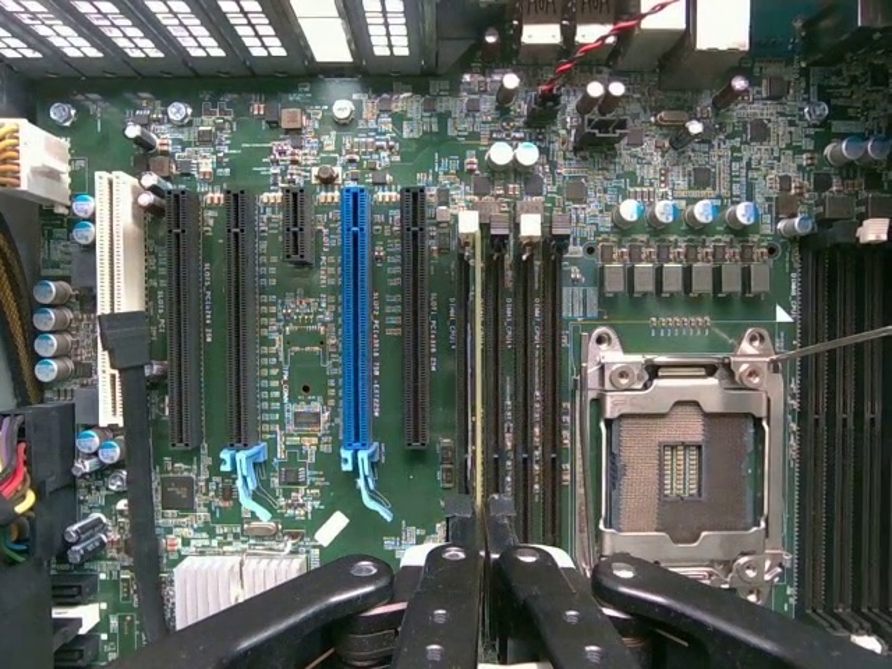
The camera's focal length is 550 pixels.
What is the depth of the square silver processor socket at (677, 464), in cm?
20.4
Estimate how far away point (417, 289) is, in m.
0.195
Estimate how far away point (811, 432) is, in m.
0.200
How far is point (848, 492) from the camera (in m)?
0.200
